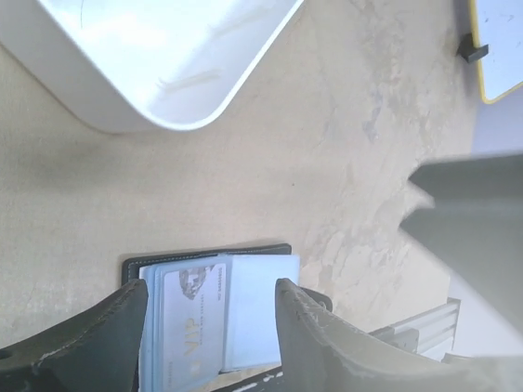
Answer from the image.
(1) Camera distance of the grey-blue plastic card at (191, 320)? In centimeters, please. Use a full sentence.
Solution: From the viewpoint of this photo, the grey-blue plastic card at (191, 320) is 25.2 centimeters away.
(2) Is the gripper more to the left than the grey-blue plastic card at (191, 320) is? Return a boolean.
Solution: false
